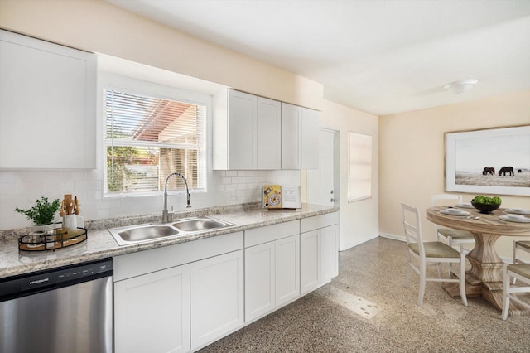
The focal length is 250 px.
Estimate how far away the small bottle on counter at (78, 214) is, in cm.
179.7
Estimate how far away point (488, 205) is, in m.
2.904
